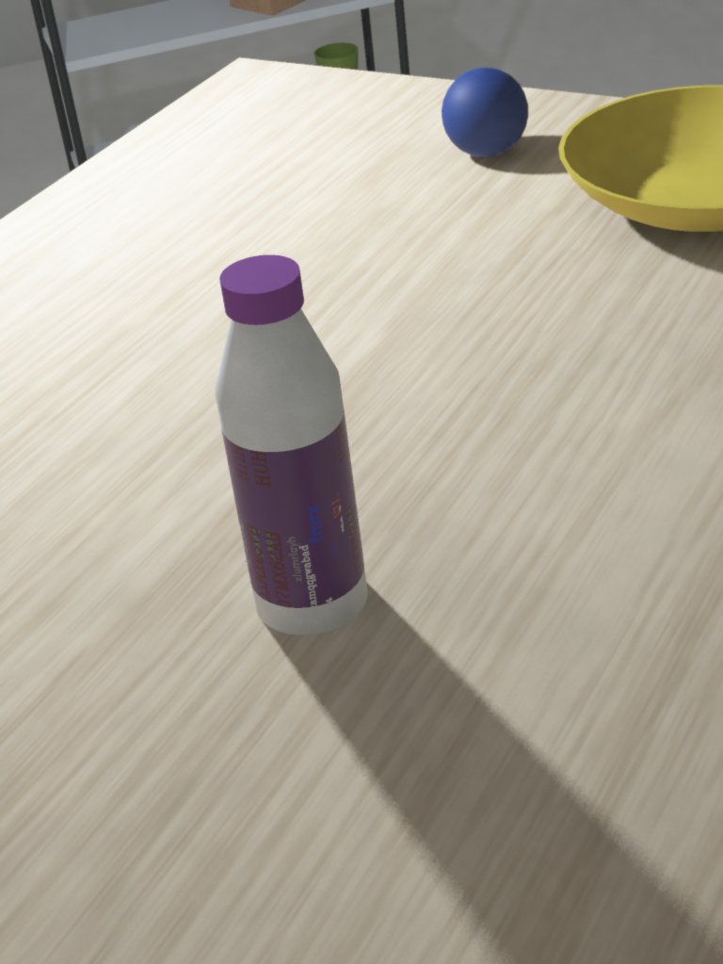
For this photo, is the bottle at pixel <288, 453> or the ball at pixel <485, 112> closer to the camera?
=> the bottle
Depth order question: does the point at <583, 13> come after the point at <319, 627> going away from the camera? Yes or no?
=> yes
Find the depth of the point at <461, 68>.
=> around 132.3 inches
